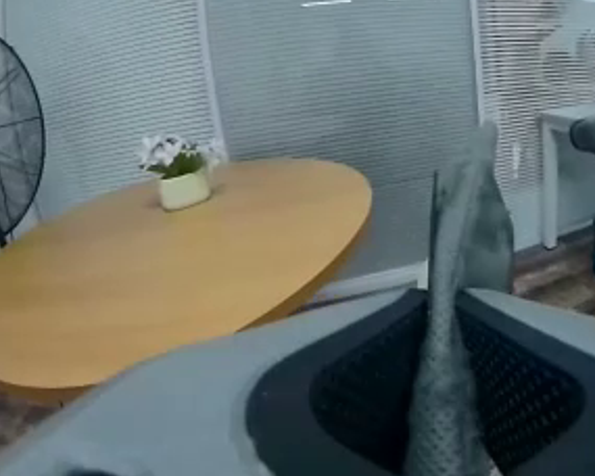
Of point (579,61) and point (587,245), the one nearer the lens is point (579,61).
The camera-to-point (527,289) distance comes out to 47.0 in.
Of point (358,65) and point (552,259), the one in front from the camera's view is point (358,65).
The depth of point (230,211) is 29.9 in.
